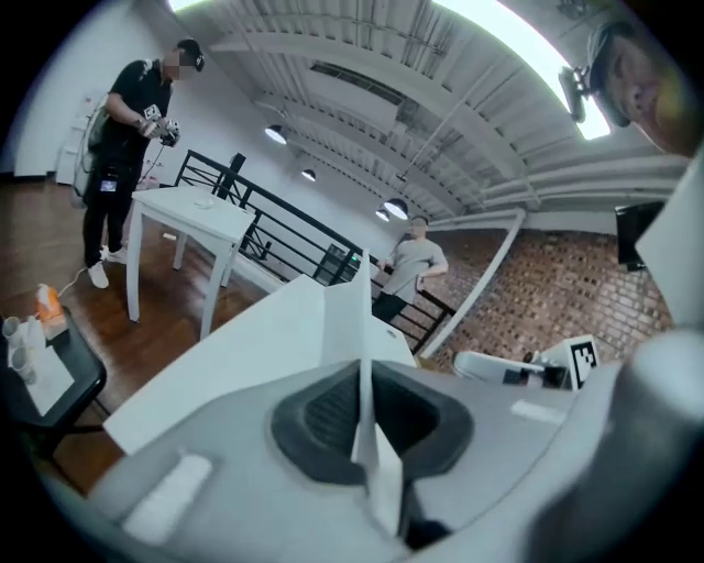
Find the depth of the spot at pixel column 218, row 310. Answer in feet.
3.6 ft or so.
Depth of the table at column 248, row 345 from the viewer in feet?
The table at column 248, row 345 sits about 0.9 ft away.
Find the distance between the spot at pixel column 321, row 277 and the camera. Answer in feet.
Somewhere near 21.7 ft.
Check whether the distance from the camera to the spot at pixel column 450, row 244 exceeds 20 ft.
No.
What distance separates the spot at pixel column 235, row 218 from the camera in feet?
About 2.9 ft.
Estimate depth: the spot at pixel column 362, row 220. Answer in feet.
Its depth is about 17.7 ft.
